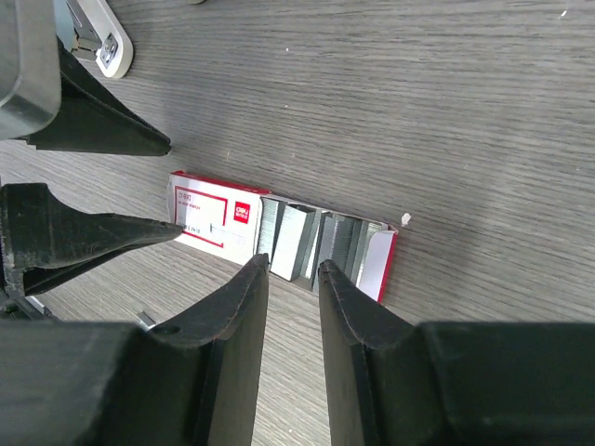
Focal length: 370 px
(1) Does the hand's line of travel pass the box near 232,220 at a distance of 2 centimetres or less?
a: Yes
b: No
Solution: b
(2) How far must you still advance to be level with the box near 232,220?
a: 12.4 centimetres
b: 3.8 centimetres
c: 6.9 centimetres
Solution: b
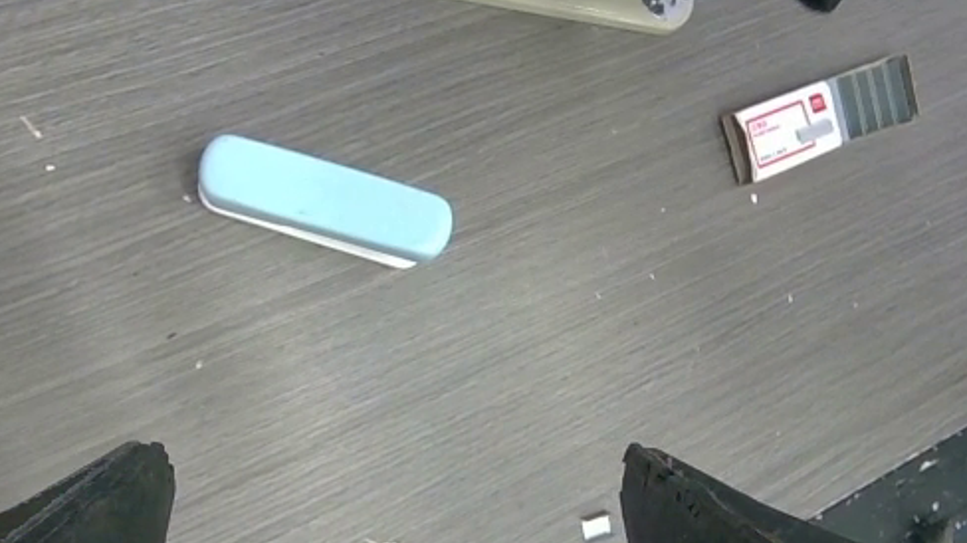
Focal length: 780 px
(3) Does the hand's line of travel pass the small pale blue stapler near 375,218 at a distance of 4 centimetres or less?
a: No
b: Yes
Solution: a
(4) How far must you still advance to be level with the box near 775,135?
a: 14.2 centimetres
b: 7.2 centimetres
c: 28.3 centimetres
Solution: c
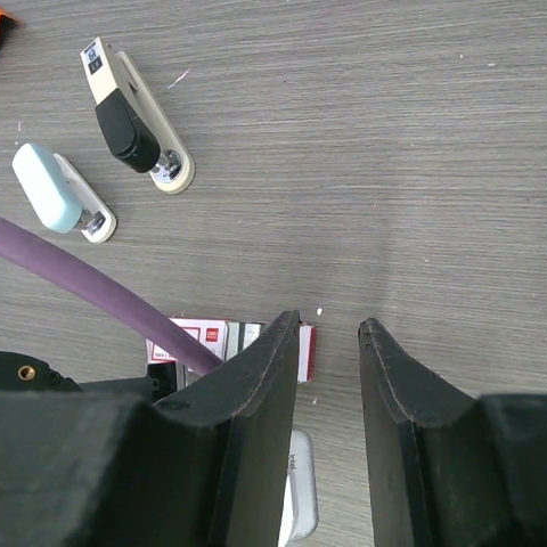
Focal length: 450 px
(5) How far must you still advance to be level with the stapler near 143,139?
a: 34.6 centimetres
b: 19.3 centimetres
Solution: b
